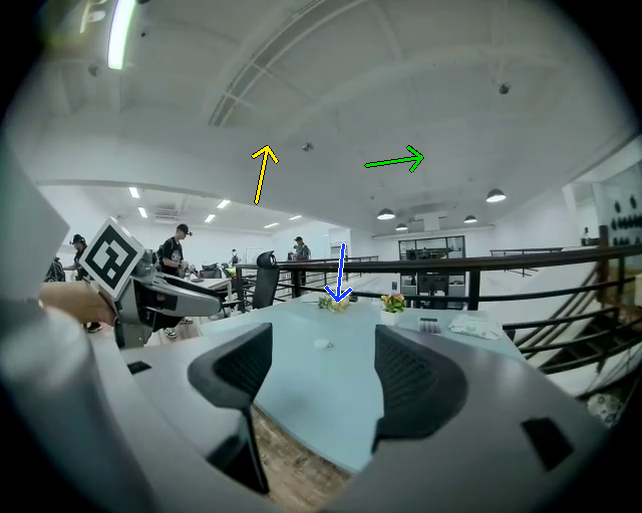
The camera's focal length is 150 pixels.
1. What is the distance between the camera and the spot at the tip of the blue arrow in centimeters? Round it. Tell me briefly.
83 cm from the camera.
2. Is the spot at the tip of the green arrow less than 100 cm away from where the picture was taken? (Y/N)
N
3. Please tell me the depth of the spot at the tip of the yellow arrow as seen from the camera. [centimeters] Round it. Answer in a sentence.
I'd say 262 cm.
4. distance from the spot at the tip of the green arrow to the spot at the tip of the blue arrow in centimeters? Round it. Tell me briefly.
About 410 cm apart.
